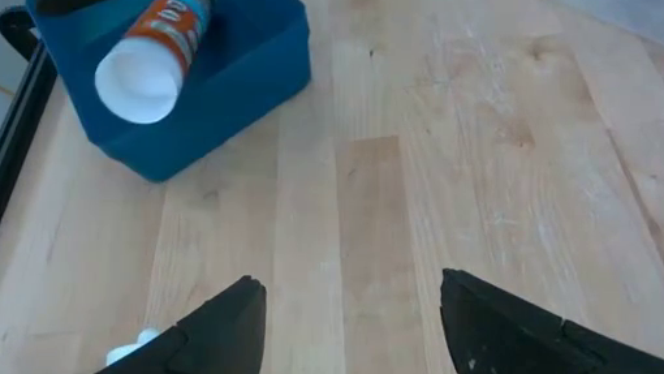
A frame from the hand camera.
If I'm looking through this camera, how far away is the orange sealant tube at (158, 42)?
270 mm.

Measure the blue bin at (242, 81) to the spot at pixel (203, 282), straight line.
149 mm.

How far away does the blue bin at (242, 81) sit from the point where this was shot?
314 mm.

Depth check: which is nearer the camera, the spot at pixel (203, 282) or the spot at pixel (13, 151)?
The spot at pixel (203, 282).

